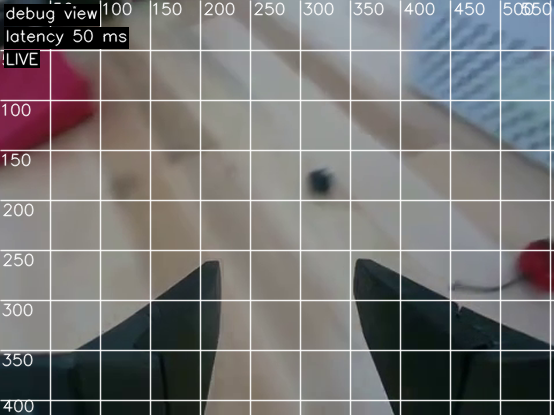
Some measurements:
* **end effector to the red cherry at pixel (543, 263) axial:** 58 mm.
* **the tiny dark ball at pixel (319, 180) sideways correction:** Right: 29 mm.
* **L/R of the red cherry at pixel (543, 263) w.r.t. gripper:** Right.
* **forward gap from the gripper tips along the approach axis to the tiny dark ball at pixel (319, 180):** 125 mm.
